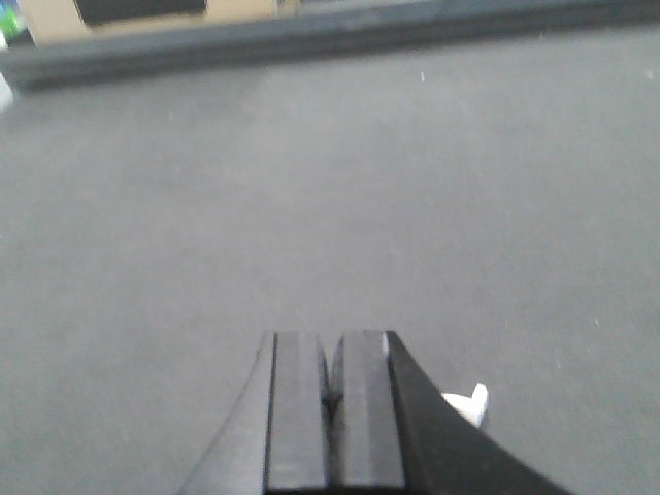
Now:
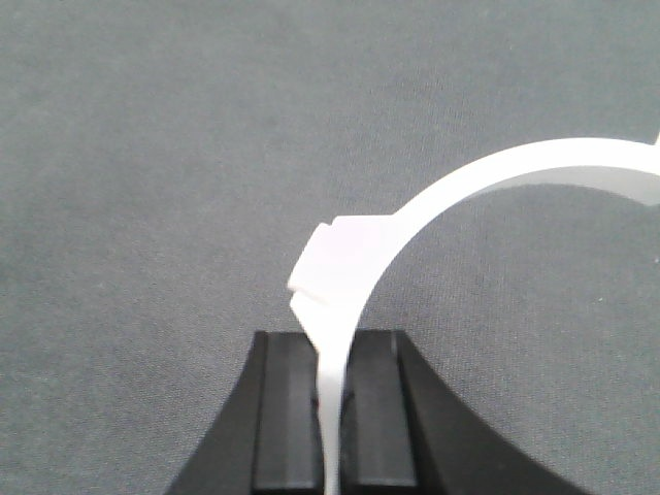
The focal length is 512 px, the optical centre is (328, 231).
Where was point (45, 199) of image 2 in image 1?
[73, 369]
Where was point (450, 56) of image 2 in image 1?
[395, 196]
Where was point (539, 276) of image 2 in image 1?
[500, 353]
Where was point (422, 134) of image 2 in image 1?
[382, 258]
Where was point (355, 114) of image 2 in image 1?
[326, 253]
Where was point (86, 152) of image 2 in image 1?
[106, 324]
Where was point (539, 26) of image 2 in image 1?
[461, 163]
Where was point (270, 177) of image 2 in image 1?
[262, 315]
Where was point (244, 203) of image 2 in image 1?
[243, 340]
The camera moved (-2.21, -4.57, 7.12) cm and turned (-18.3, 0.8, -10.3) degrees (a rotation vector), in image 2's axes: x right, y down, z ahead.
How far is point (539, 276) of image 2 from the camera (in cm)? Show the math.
Same point in image 1: (500, 353)
Lens distortion: small
Without the rotation = (500, 353) rotated by (18.3, -0.8, 10.3) degrees = (477, 215)
Disparity in x = 477 - 539 = -62 px
Pixels from centre = 477 - 328 = 149 px
Depth = (focal length * move right - pixels from centre * move ahead) / disparity = (512 * (-2.21) - 149 * 7.12) / (-62) = (-1131.52 - 1060.88) / (-62) = -2192.4 / (-62) = 35.4 cm
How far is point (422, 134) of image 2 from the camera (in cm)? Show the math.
Same point in image 1: (382, 258)
Lens distortion: small
Without the rotation = (382, 258) rotated by (18.3, -0.8, 10.3) degrees = (386, 101)
Disparity in x = 386 - 422 = -36 px
Pixels from centre = 386 - 328 = 58 px
Depth = (focal length * move right - pixels from centre * move ahead) / disparity = (512 * (-2.21) - 58 * 7.12) / (-36) = (-1131.52 - 412.96) / (-36) = -1544.48 / (-36) = 42.9 cm
